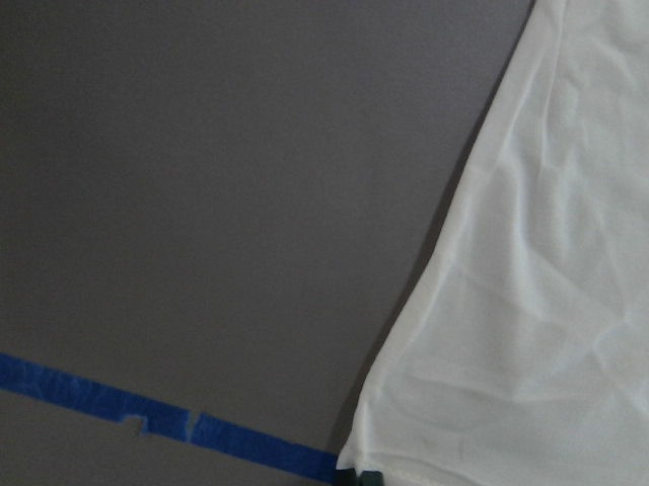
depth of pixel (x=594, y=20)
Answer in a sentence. Pixel (x=594, y=20) is at a depth of 175 millimetres.
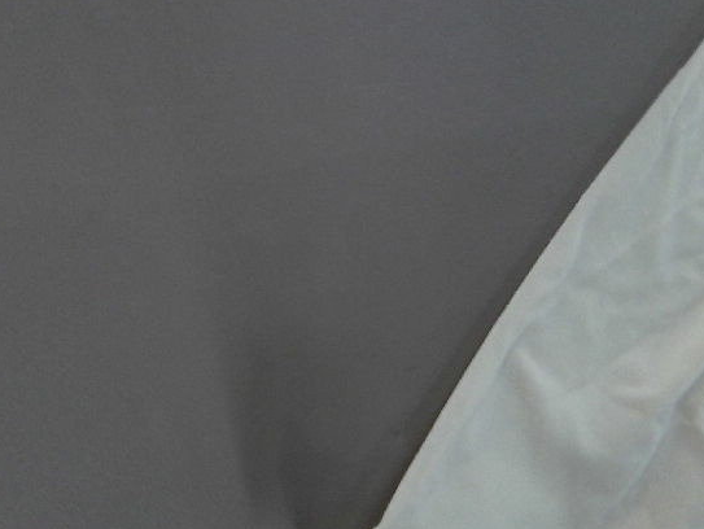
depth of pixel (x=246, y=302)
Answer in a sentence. Pixel (x=246, y=302) is at a depth of 160 millimetres.
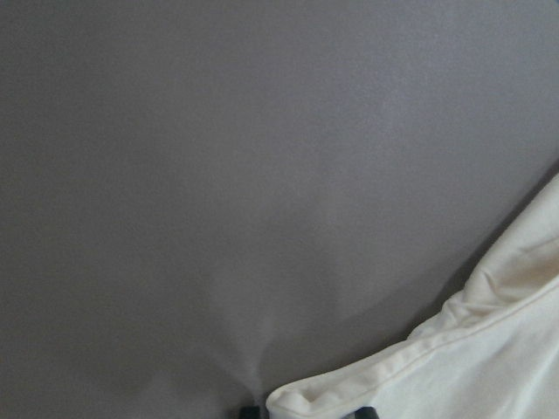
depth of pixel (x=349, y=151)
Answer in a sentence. Pixel (x=349, y=151) is at a depth of 168 millimetres.
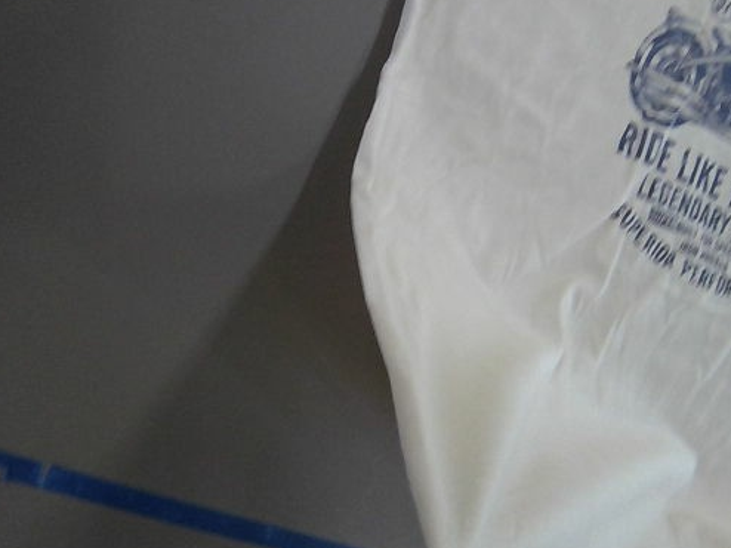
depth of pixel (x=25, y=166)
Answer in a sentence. Pixel (x=25, y=166) is at a depth of 265 millimetres.
